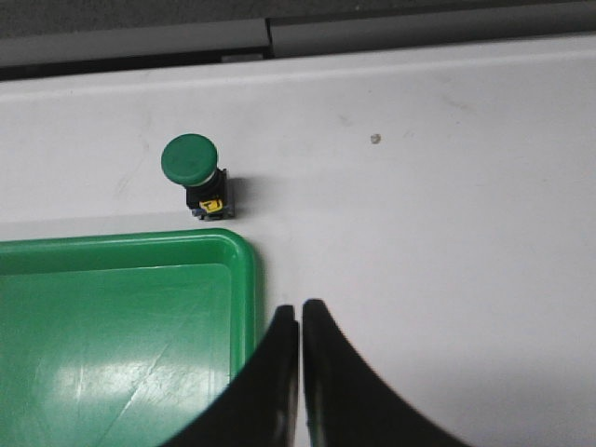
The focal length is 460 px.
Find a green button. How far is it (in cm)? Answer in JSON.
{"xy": [189, 157], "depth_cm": 30.6}
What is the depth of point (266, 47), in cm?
41.9
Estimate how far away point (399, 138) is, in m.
0.386
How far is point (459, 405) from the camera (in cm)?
30.5
